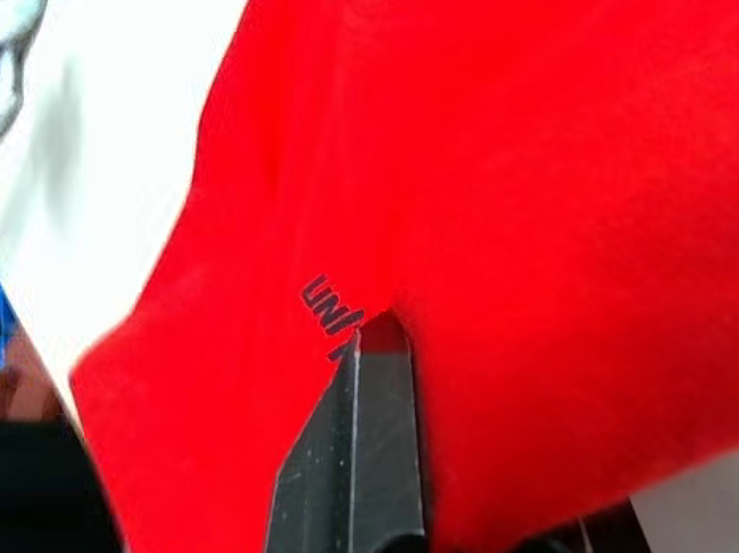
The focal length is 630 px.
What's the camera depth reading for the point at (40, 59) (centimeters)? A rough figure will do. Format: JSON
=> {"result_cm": 45}
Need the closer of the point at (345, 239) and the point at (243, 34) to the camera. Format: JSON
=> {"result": "point at (345, 239)"}
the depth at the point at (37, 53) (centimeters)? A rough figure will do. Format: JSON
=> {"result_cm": 46}
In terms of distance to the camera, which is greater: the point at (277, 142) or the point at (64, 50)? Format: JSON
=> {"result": "point at (64, 50)"}
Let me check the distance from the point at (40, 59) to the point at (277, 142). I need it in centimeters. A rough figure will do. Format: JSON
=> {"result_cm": 38}
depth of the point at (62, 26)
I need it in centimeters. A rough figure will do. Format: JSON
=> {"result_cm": 43}
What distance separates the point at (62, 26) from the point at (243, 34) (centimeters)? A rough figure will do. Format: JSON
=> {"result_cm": 31}
